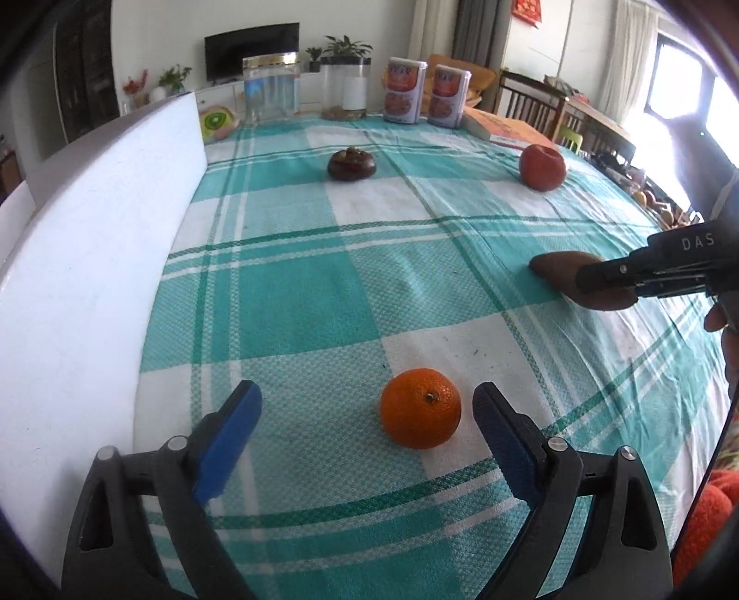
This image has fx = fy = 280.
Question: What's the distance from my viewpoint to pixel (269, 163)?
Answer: 0.276m

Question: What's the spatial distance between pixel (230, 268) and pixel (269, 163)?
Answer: 0.170m

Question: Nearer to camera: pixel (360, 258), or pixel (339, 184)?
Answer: pixel (360, 258)

